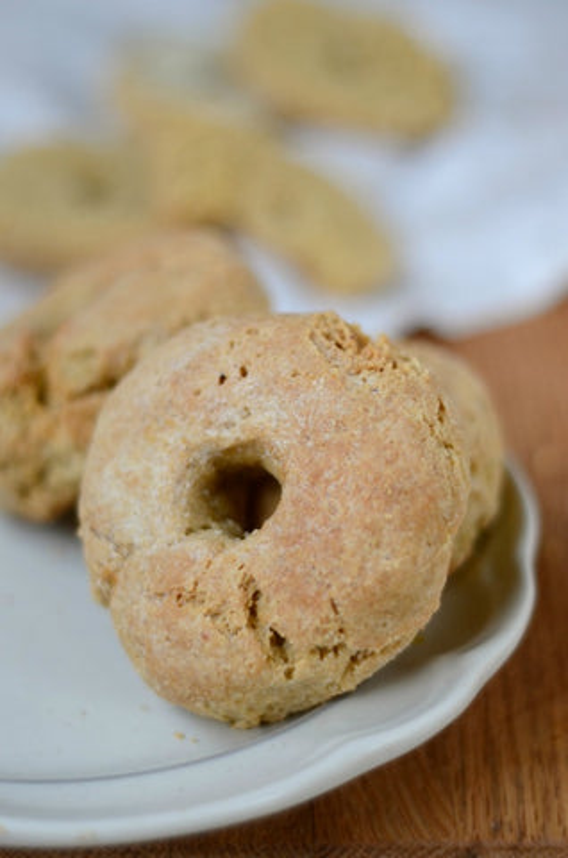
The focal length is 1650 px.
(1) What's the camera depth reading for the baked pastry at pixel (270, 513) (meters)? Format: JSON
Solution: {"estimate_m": 0.360}
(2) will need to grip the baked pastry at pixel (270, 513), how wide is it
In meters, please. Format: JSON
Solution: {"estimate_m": 0.085}
